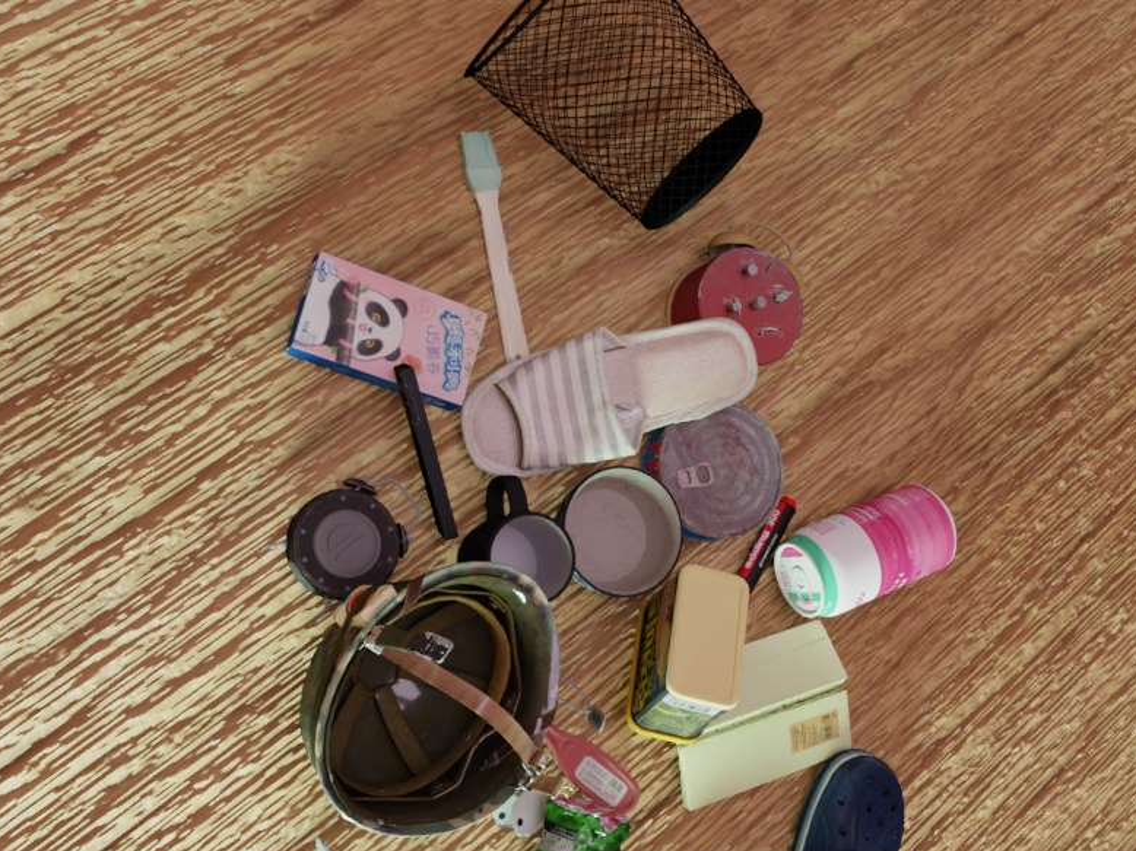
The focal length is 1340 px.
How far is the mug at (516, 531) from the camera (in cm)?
113.8
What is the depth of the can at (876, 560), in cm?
128.1
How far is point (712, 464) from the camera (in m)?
1.223
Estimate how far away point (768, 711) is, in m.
1.224
